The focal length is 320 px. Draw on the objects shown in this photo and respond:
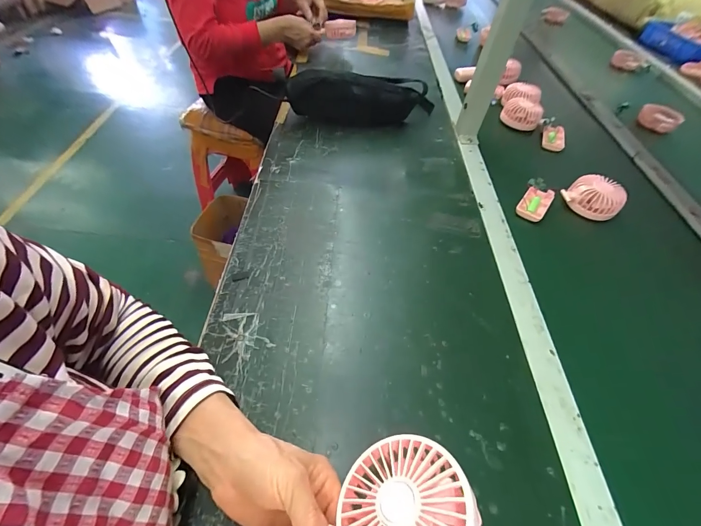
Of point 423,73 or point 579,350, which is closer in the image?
point 579,350

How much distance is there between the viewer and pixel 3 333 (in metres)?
0.18

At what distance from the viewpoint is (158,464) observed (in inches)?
9.02

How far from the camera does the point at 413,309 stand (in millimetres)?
431

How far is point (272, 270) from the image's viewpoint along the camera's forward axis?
0.45 m

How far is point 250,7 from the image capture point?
81.1 cm

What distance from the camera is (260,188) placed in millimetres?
561

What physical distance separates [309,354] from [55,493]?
23.5 centimetres

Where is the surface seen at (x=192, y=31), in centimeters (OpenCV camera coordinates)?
(-36.5, -53.6, 73.7)

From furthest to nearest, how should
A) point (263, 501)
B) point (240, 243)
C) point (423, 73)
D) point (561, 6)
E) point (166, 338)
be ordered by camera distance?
point (561, 6) > point (423, 73) > point (240, 243) > point (166, 338) > point (263, 501)

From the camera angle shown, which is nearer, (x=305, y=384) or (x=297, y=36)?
(x=305, y=384)

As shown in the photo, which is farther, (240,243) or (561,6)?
(561,6)

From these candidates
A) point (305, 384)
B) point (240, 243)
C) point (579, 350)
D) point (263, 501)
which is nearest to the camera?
point (263, 501)

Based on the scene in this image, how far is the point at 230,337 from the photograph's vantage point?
38.7 centimetres

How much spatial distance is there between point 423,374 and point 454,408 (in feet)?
0.16

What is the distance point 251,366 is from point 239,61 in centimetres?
79.6

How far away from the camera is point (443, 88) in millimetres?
886

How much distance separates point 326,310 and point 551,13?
1635 millimetres

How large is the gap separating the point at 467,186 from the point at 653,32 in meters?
1.36

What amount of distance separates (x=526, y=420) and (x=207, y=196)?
1233mm

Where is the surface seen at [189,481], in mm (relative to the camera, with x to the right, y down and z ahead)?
(-151, 205, 299)

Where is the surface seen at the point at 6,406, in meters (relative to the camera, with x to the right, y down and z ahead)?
(-0.169, 0.071, 0.156)

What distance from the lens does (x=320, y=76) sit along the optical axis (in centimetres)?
63.6
